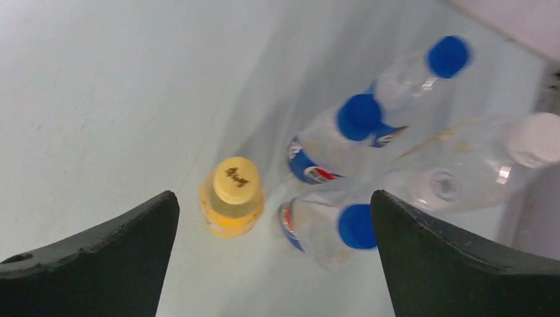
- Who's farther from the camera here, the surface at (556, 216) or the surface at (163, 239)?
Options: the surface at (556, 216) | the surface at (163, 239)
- the surface at (556, 216)
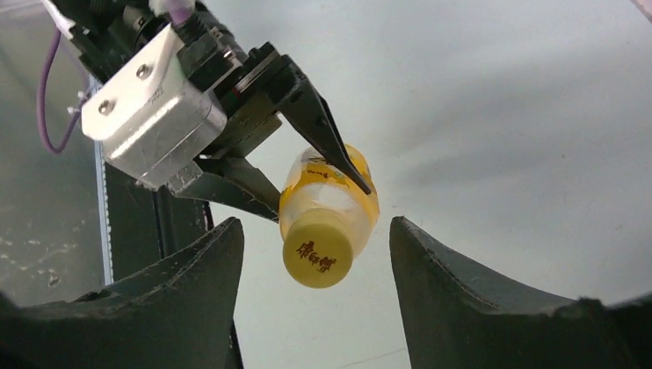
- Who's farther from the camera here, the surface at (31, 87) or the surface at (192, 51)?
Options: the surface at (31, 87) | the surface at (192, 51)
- the surface at (31, 87)
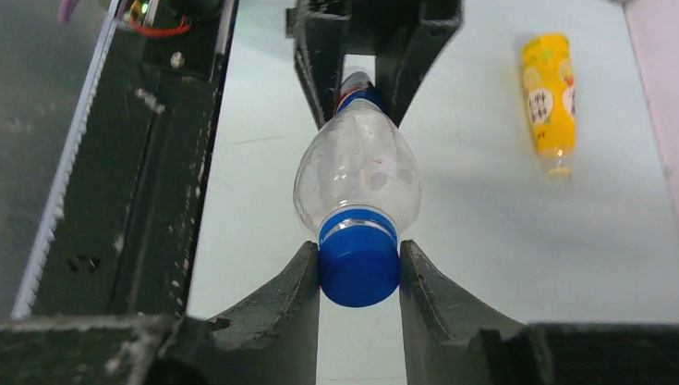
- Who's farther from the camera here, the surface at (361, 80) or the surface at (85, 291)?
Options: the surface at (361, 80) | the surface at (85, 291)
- the surface at (85, 291)
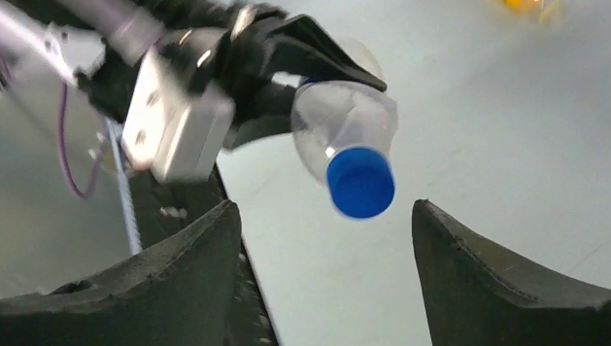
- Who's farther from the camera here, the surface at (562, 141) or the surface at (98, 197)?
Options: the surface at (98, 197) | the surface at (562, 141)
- the surface at (98, 197)
